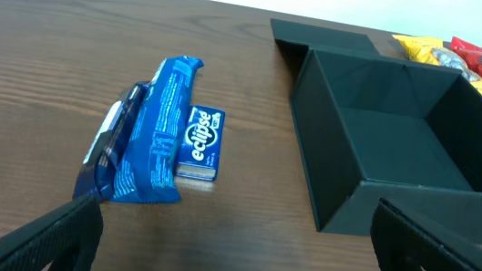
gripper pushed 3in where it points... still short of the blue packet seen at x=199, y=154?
Yes.
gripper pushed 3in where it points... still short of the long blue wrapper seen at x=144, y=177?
Yes.
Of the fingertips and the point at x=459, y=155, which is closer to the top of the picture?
The point at x=459, y=155 is closer to the top edge than the fingertips.
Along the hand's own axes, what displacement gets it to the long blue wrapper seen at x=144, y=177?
Move the gripper 7.0cm left, 8.0cm down and 11.4cm forward.
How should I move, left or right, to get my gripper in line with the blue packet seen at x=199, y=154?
My answer: left.
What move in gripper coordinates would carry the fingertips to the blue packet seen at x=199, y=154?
In the end effector's own frame, reaching the blue packet seen at x=199, y=154 takes a move of 3.2cm left, 8.5cm down and 15.3cm forward.
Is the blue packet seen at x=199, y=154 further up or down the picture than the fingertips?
In the picture, the blue packet seen at x=199, y=154 appears further up.
